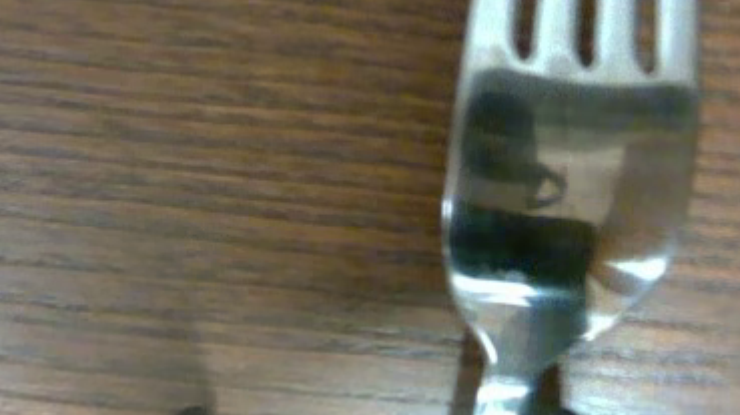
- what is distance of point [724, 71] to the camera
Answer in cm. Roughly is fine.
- 8 centimetres.
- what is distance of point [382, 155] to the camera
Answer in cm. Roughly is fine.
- 9 centimetres.
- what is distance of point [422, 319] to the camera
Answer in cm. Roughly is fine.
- 9 centimetres.
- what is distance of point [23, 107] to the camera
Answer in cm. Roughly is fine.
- 8 centimetres.
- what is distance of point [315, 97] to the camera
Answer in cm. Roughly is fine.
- 8 centimetres.
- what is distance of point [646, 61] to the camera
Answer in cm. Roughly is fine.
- 8 centimetres.
